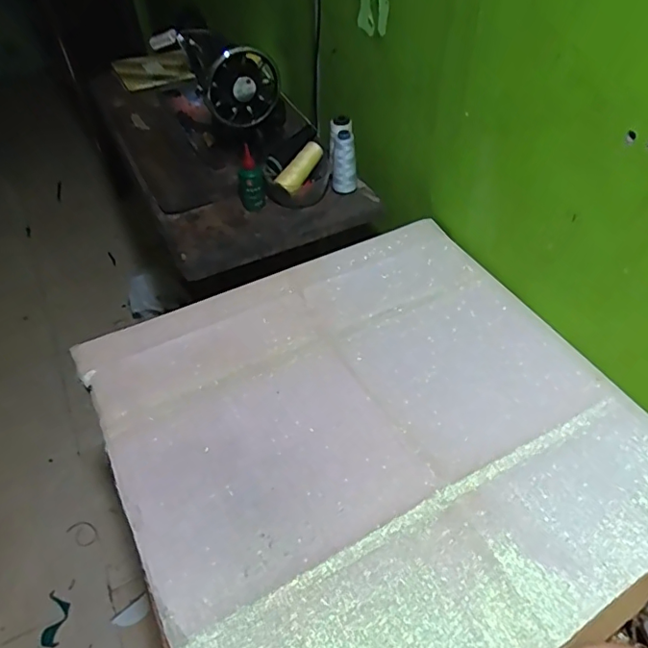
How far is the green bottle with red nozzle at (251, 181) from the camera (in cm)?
95.7
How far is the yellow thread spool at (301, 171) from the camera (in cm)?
98.2
